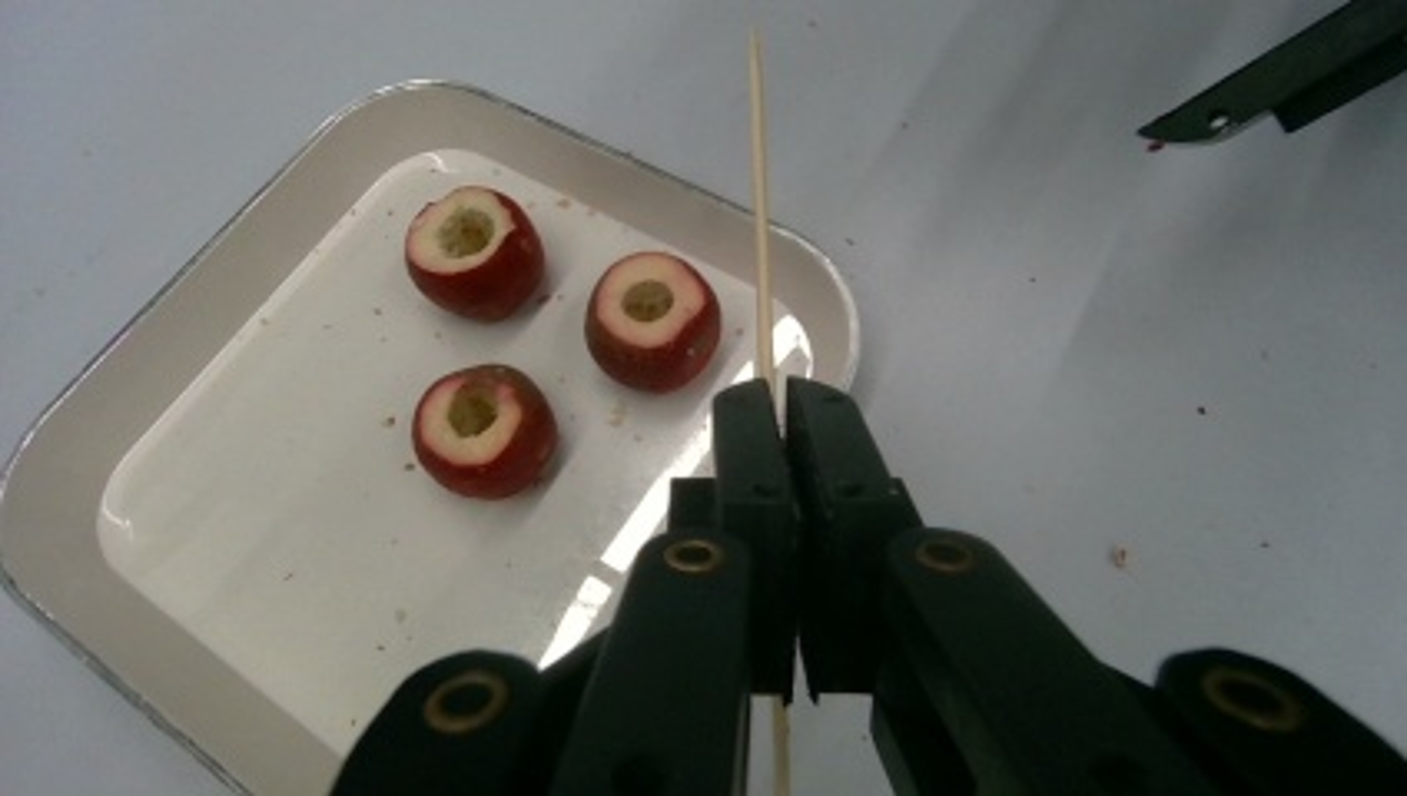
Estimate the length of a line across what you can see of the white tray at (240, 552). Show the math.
Actual size ≈ 15.1 cm
Edge pixels: (143, 709), (650, 170)
Size in pixels = √((650 − 143)² + (709 − 170)²) = 740 px
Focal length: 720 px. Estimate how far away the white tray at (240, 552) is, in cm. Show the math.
Distance from the camera = focal length × actual size ÷ size in pixels = 720 × 15.1 ÷ 740 = 14.7 cm
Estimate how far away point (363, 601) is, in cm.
15.4
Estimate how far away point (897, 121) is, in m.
0.197
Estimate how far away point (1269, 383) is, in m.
0.161
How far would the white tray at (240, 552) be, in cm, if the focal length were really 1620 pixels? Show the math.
Distance from the camera = focal length × actual size ÷ size in pixels = 1620 × 15.1 ÷ 740 = 33.1 cm
